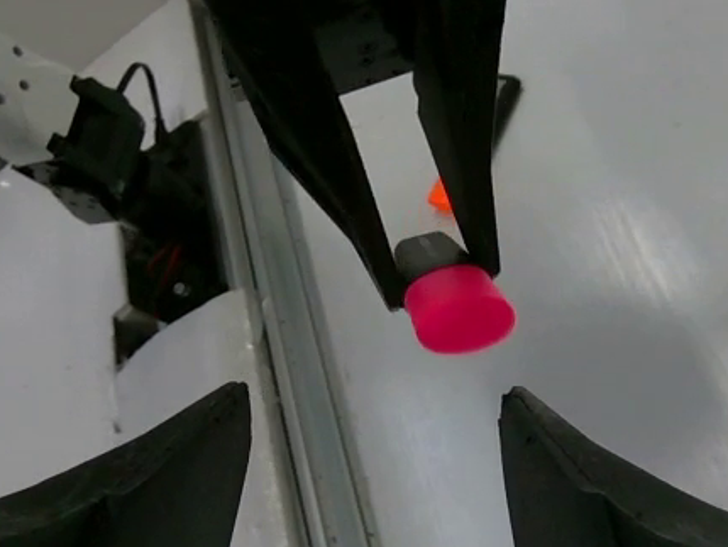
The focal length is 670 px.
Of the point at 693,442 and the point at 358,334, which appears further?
the point at 358,334

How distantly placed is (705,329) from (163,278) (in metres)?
0.423

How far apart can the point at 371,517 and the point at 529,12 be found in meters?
0.369

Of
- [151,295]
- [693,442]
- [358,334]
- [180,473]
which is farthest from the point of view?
[151,295]

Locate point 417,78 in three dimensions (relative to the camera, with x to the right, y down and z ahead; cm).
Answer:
(1.6, -5.7, 19.8)

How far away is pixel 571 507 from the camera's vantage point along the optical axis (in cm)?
8.6

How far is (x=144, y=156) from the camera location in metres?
0.535

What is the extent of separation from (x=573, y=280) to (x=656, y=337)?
6.0 cm

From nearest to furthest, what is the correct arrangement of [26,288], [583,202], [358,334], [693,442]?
[693,442] < [583,202] < [358,334] < [26,288]

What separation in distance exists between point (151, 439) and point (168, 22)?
718mm

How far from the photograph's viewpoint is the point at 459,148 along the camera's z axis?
0.627 feet

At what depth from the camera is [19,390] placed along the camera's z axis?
64.2 cm

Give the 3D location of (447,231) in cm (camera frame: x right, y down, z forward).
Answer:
(5.7, -2.8, 45.1)

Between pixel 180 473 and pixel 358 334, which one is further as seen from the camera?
pixel 358 334

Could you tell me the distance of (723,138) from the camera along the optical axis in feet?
1.226

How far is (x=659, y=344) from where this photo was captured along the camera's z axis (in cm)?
34.9

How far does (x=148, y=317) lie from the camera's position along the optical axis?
1.900ft

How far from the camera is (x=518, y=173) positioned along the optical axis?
17.28 inches

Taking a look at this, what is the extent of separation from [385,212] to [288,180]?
106 millimetres

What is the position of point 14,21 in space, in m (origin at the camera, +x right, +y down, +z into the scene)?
(-0.370, -0.267, 0.736)

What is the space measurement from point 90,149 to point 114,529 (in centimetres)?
44.5

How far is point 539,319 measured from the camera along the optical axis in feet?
1.285

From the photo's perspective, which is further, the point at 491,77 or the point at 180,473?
the point at 491,77
